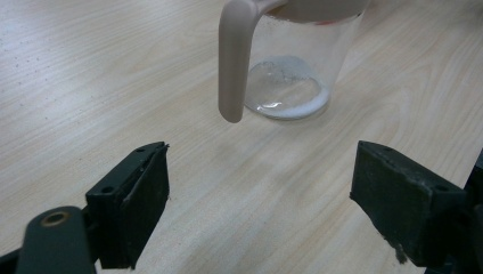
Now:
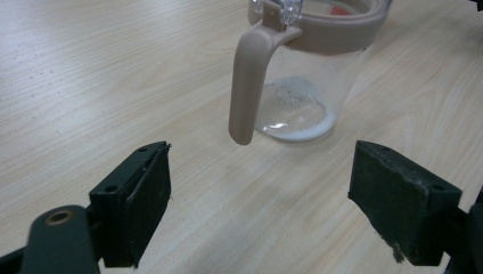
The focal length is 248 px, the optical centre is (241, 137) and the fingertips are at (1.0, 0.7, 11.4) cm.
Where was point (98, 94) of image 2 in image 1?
[87, 79]
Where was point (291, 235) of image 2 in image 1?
[284, 211]
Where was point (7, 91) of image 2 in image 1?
out of view
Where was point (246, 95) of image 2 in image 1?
[233, 69]
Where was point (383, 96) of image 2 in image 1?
[378, 71]
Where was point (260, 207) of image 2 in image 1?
[253, 184]
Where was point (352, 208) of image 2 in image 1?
[346, 183]
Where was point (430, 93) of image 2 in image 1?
[426, 66]
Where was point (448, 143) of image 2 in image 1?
[444, 115]
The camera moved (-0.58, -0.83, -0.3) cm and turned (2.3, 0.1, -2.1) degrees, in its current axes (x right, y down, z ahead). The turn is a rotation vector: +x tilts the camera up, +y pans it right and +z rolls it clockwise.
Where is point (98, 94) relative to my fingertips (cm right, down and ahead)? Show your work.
Match in image 1: (87, 79)
Lens distortion: small
Without the rotation = (87, 79) rotated by (-2.3, -0.1, 2.1) degrees = (90, 84)
Shift in y = 84 - 94 = -10 px
Pixels from centre = 84 - 137 = -53 px
Depth = (focal length * move down - pixels from centre * move ahead) / shift = (248 * (-0.83) - (-53) * (-0.3)) / (-10) = (-205.84 - 15.9) / (-10) = -221.74 / (-10) = 22.2 cm
Right of the camera = (x - centre x) * depth / focal length = (98 - 241) * 22.2 / 248 = -12.8 cm
Down from the camera = (y - centre y) * depth / focal length = (94 - 137) * 22.2 / 248 = -3.8 cm
Offset = (right, down, depth) - fingertips = (-12.8, -3.8, 22.2) - (1.0, 0.7, 11.4) = (-13.8, -4.5, 10.8) cm
Would the fingertips close on that exact spot? no
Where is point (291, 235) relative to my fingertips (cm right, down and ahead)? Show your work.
Match in image 1: (284, 211)
Lens distortion: small, but the shift is too small to rely on once the turn is undone
Estimated depth ~ 14.9 cm
Right of the camera = (x - centre x) * depth / focal length = (291 - 241) * 14.9 / 248 = 3.0 cm
Down from the camera = (y - centre y) * depth / focal length = (235 - 137) * 14.9 / 248 = 5.9 cm
Offset = (right, down, depth) - fingertips = (3.0, 5.9, 14.9) - (1.0, 0.7, 11.4) = (2.0, 5.2, 3.5) cm
Would the fingertips close on that exact spot? no
